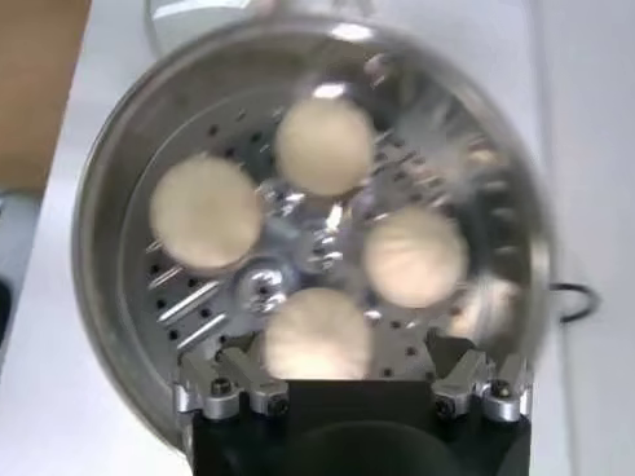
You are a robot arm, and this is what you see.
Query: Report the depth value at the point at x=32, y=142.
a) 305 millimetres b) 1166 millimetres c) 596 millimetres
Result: b)
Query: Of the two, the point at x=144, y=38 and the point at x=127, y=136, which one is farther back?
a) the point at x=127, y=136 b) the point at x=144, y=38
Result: b)
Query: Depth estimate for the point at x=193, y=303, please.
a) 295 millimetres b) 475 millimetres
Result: a)
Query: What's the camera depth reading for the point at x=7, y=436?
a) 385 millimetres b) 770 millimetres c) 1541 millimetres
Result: a)
